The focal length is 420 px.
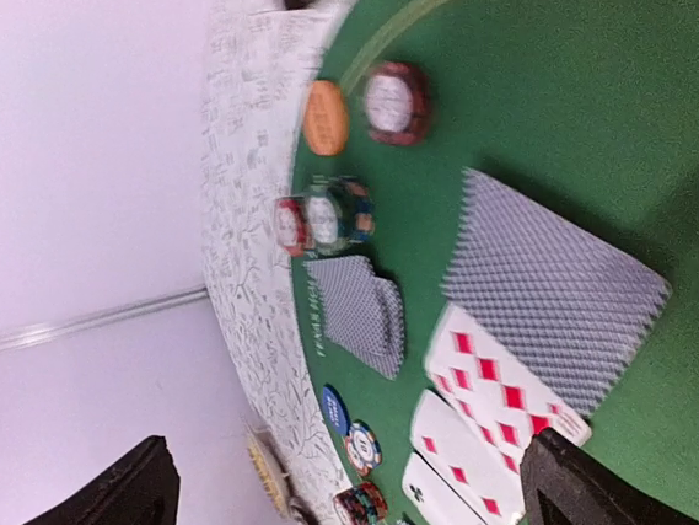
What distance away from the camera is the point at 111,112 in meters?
0.507

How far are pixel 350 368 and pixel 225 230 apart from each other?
34.9 cm

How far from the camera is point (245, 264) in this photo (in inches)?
20.40

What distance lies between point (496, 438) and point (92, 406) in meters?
0.881

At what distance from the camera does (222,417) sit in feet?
2.769

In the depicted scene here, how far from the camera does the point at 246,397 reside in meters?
0.682

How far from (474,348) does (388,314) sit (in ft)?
0.221

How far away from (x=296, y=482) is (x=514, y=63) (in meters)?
0.561

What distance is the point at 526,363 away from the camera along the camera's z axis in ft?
0.505

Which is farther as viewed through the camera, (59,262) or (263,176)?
(59,262)

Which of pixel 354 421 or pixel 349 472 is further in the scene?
pixel 349 472

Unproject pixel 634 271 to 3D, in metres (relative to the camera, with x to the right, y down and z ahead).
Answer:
(0.088, 0.003, 0.109)

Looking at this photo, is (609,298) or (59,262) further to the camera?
(59,262)

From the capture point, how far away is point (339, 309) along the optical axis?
0.281m

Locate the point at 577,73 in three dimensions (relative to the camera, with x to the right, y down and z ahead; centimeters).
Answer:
(7.5, -6.1, 11.3)

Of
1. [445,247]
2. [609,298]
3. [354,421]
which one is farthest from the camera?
[354,421]

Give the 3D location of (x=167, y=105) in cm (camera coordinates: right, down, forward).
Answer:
(-26.6, -22.9, 54.4)

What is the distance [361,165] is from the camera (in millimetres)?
237

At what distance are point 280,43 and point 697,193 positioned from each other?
31.4 centimetres

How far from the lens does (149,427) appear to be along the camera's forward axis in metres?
0.777

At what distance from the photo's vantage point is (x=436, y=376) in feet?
0.672

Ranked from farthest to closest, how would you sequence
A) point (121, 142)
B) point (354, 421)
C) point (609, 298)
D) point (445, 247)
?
point (121, 142) → point (354, 421) → point (445, 247) → point (609, 298)

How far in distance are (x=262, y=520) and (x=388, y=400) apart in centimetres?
69.4
